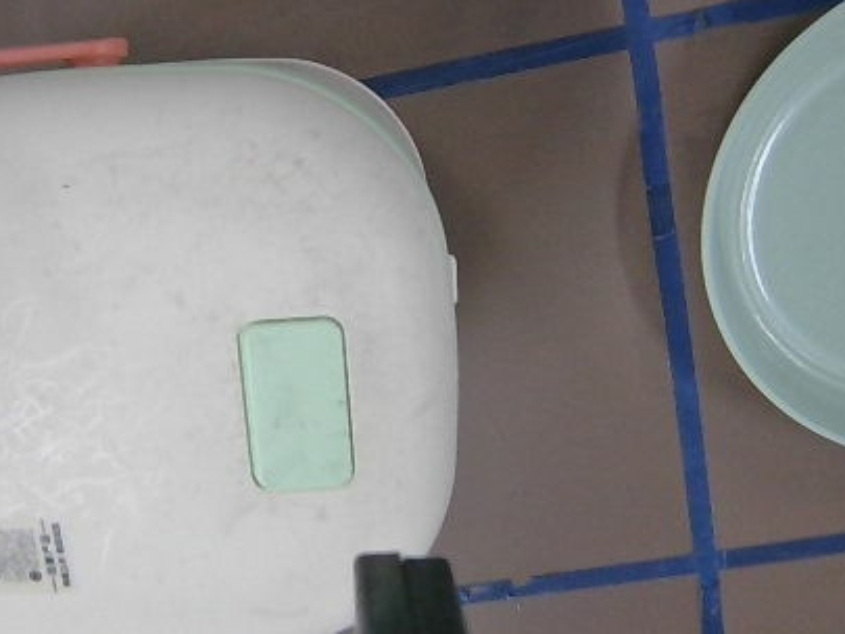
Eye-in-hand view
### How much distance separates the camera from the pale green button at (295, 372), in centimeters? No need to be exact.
The range from the camera to the pale green button at (295, 372) is 24 centimeters.

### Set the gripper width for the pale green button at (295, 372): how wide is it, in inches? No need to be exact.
The span of the pale green button at (295, 372) from edge to edge is 1 inch.

